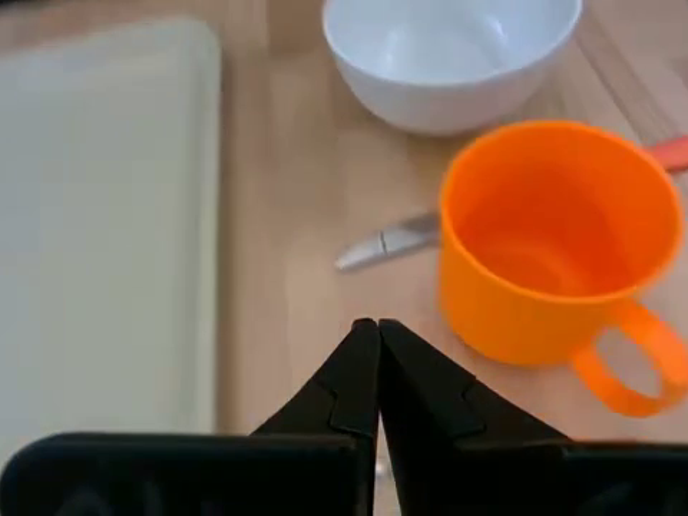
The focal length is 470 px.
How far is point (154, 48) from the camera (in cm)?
42.2
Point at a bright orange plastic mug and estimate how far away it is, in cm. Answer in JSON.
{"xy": [562, 208], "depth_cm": 22.7}
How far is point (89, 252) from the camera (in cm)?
31.6
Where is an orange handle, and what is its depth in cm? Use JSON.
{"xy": [680, 367], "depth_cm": 16.0}
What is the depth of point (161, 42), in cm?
41.9
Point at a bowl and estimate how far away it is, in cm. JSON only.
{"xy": [445, 62], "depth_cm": 33.1}
